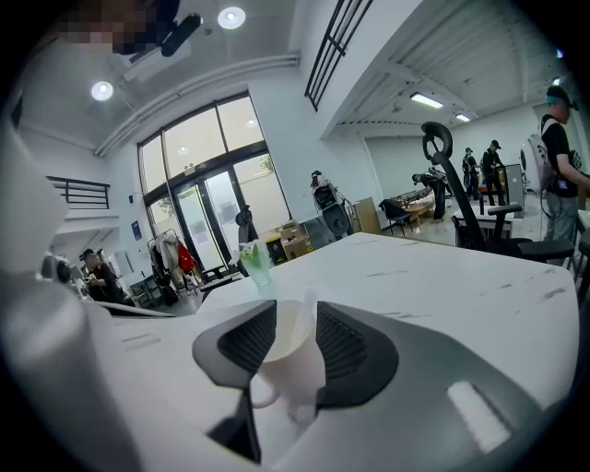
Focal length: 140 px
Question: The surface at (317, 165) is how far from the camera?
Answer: The surface at (317, 165) appears at a camera distance of 2.8m.

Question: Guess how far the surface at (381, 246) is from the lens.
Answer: The estimated depth of the surface at (381, 246) from the camera is 0.4m.

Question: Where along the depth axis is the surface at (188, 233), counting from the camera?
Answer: The surface at (188, 233) appears at a camera distance of 2.8m.

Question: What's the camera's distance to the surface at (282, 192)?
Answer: The surface at (282, 192) is at a depth of 3.1m.

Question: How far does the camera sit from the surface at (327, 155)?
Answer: From where the picture was taken, the surface at (327, 155) is about 2.8m away.

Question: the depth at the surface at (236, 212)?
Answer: In this image, the depth of the surface at (236, 212) is roughly 3.0m.

